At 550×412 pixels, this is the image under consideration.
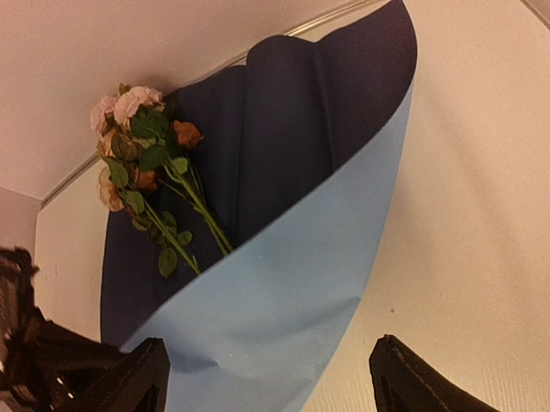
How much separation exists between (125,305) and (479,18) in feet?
2.066

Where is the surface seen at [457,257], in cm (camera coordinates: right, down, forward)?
(16.8, 4.6, 22.4)

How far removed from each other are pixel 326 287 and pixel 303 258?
35mm

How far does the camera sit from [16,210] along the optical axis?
2.026ft

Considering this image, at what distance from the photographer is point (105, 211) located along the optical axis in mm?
467

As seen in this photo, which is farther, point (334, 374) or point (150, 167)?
point (150, 167)

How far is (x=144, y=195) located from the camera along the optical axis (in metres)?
0.379

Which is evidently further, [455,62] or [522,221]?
[455,62]

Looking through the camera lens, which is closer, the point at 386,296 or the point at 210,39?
the point at 386,296

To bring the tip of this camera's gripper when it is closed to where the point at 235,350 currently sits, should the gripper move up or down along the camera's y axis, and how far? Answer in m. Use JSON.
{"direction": "down", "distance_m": 0.085}

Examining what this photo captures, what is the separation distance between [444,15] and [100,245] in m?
0.626

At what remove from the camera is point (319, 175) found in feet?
0.980

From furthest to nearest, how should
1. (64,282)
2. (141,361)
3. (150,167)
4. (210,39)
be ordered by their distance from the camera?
(64,282) > (210,39) > (150,167) > (141,361)

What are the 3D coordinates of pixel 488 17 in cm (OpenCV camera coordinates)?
(27.8, -24.0, 24.8)

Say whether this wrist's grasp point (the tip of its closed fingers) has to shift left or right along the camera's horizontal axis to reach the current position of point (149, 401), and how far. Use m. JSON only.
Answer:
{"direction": "left", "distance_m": 0.042}

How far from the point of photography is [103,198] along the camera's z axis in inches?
14.63

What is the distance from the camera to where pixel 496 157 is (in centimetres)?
22.4

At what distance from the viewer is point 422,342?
219 mm

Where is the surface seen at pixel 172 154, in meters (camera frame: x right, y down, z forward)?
(-0.117, -0.064, 0.343)

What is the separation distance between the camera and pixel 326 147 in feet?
1.006

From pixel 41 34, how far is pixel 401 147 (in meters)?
0.506

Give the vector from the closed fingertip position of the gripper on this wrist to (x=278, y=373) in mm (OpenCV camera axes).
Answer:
(8, 114, 167)

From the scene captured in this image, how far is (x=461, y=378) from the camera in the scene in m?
0.193

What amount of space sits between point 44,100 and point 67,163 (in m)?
0.209

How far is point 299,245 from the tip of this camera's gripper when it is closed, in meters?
0.181

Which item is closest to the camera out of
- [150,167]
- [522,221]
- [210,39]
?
[522,221]

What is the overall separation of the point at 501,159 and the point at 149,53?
488 mm
